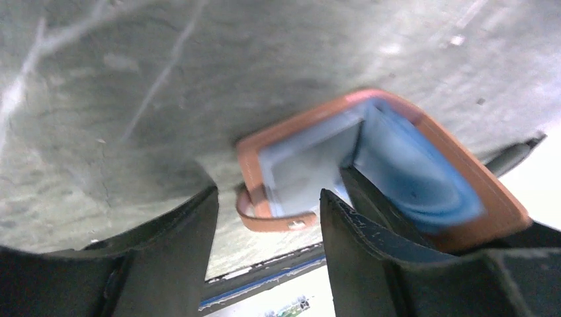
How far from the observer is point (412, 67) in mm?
148

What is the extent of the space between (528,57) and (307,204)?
199 millimetres

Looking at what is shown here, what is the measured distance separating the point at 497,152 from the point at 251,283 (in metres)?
0.433

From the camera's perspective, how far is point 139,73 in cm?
8.3

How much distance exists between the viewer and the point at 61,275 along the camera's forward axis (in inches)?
1.76

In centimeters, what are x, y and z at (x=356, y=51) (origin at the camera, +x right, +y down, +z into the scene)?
(3.2, -4.5, 11.9)

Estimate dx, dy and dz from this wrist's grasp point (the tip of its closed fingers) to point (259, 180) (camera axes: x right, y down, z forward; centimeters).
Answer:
(-0.4, -0.7, -0.5)

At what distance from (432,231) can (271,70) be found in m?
0.103

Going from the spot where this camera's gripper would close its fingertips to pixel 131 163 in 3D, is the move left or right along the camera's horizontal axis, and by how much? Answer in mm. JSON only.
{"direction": "left", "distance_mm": 51}

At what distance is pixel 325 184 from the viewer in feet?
0.582

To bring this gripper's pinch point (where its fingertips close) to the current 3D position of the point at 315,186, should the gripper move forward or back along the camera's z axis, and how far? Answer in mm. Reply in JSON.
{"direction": "forward", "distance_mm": 25}

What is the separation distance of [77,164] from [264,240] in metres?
0.180

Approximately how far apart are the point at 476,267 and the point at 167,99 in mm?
92

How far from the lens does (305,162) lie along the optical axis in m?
0.151

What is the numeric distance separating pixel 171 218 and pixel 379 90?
4.46 inches

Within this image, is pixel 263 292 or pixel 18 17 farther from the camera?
pixel 263 292

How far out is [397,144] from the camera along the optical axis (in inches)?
5.53

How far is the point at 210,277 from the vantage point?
26.5 centimetres

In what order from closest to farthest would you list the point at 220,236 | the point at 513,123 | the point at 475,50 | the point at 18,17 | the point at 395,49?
1. the point at 18,17
2. the point at 395,49
3. the point at 475,50
4. the point at 220,236
5. the point at 513,123

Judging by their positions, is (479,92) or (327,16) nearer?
(327,16)

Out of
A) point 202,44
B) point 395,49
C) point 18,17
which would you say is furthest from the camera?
point 395,49

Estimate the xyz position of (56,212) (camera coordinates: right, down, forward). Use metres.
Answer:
(-0.087, 0.020, 0.110)

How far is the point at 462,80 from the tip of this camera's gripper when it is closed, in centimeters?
15.0

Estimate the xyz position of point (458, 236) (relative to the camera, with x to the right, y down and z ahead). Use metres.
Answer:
(0.077, 0.032, 0.121)

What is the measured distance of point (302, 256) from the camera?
14.55 inches

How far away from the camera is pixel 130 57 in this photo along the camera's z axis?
78mm

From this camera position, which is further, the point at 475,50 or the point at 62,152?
the point at 475,50
